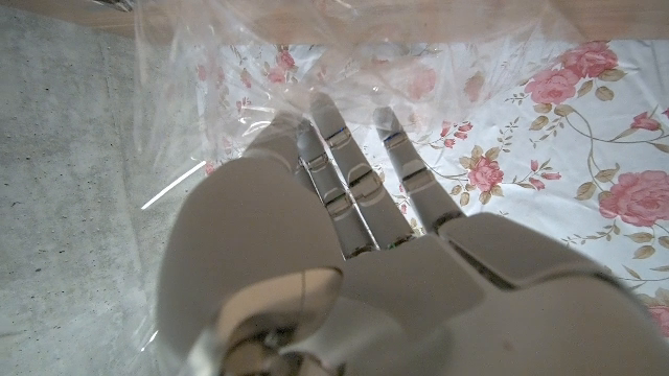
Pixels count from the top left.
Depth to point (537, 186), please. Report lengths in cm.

around 41.1 cm

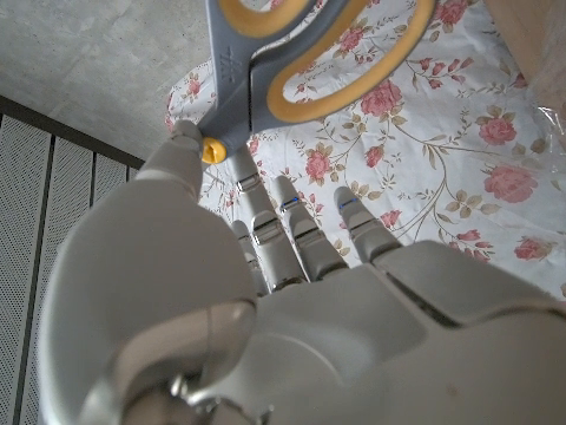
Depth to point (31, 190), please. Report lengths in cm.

around 101.7 cm

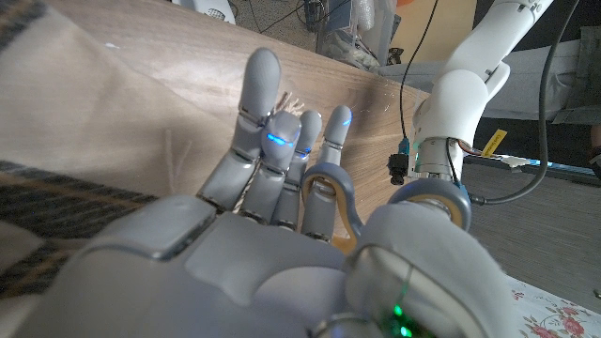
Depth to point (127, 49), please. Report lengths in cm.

around 14.2 cm

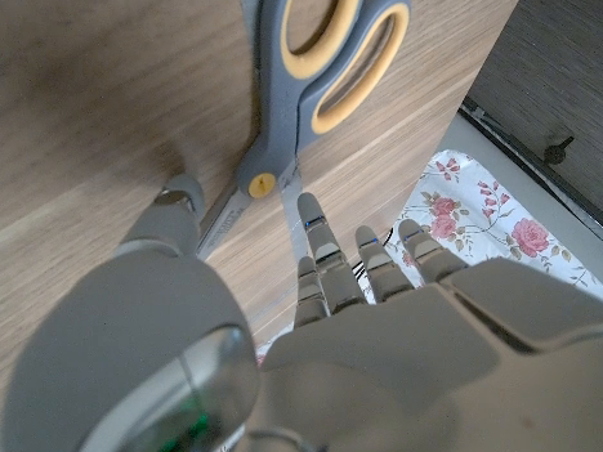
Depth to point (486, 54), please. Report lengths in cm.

around 25.8 cm

